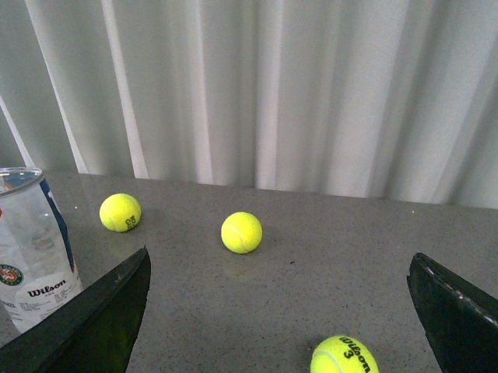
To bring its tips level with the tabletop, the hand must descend 11.1 inches.
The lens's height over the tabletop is 13.8 inches.
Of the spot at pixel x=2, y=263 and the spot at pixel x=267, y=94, the spot at pixel x=267, y=94 is higher.
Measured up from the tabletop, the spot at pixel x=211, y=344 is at 0.0 inches.
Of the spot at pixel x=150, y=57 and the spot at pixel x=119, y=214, the spot at pixel x=119, y=214 is lower.
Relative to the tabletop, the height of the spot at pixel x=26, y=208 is 8.0 inches.
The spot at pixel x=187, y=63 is 10.7 inches above the tabletop.
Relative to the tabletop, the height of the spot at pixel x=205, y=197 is 0.0 inches.
